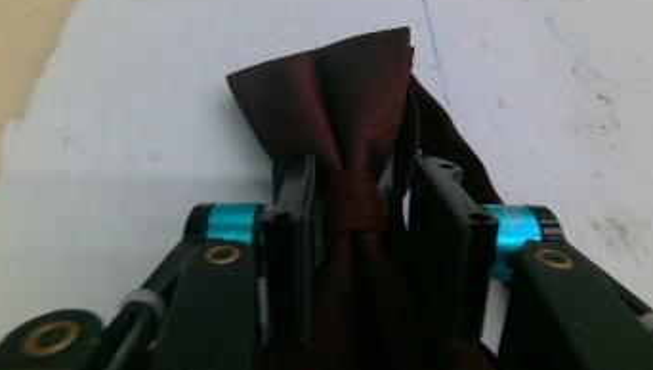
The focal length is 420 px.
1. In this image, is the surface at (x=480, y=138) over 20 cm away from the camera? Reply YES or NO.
NO.
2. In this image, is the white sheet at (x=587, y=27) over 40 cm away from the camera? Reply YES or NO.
NO.
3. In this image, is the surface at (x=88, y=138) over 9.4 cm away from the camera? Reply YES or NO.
YES.
